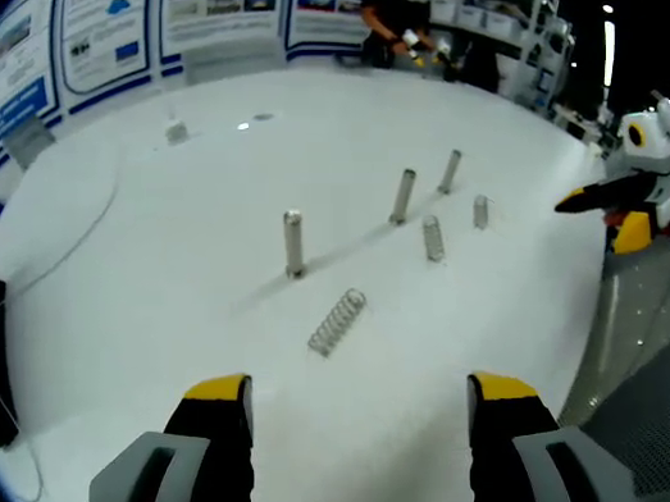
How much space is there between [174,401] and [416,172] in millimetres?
374

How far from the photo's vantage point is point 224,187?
0.967 ft

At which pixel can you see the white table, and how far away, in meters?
[132,320], 0.169 meters

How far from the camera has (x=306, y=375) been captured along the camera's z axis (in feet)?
0.53

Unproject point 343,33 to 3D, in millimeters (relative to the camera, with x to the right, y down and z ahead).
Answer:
(37, -1981, 1905)

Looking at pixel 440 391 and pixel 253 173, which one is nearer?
pixel 440 391

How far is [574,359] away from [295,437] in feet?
0.80

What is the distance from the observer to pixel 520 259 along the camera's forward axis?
249 mm

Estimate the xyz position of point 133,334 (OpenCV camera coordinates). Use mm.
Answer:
(-157, 64, 161)

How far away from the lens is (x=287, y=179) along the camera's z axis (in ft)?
1.02

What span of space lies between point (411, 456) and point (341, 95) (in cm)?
73.0

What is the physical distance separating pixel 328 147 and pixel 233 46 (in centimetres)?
82.4

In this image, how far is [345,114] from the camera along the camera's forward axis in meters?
0.50

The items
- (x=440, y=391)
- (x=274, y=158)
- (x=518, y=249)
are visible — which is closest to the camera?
(x=440, y=391)

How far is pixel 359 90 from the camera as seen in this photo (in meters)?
0.69

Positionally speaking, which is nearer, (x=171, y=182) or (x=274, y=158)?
(x=171, y=182)

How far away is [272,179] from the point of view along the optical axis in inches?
12.21

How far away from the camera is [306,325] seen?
0.19m
